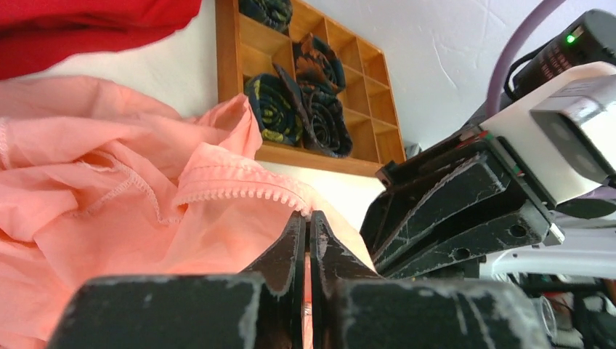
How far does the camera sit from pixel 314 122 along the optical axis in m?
0.441

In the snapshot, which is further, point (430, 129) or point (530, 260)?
point (430, 129)

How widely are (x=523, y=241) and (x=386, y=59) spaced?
561mm

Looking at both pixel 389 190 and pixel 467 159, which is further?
pixel 389 190

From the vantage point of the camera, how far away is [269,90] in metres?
0.375

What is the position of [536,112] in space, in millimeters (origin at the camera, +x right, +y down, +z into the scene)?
(104, -29, 145)

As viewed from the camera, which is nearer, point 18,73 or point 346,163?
point 18,73

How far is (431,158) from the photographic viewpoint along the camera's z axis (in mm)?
200

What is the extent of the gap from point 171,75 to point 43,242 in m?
0.227

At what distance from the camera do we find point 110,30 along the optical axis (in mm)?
290

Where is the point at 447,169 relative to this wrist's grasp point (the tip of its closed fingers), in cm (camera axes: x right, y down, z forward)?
(7.9, -2.2, 3.0)

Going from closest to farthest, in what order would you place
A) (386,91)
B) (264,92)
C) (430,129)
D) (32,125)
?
(32,125) < (264,92) < (386,91) < (430,129)

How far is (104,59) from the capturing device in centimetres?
30.9

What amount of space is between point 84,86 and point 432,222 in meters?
0.301

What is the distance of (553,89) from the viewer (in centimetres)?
15.0

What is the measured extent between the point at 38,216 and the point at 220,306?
21.5 centimetres

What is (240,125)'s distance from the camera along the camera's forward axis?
0.303m

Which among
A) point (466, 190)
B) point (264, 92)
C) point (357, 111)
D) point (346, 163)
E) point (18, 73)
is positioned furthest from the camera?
point (357, 111)

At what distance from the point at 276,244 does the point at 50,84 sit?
281 millimetres

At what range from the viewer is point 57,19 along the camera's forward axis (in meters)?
0.258

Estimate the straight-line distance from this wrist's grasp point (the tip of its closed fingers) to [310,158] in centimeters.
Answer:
27.3

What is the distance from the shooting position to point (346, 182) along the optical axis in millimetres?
519

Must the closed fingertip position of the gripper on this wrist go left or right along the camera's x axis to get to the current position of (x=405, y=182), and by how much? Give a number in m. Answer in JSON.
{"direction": "right", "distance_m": 0.067}

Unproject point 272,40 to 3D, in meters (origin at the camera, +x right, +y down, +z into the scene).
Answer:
(-0.057, -0.187, 0.433)

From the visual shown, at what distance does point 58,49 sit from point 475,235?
14.13 inches

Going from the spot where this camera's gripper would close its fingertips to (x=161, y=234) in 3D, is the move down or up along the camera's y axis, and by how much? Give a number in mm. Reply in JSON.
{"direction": "down", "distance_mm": 23}

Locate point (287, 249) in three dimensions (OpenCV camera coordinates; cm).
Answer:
(-0.8, 2.2, 9.5)
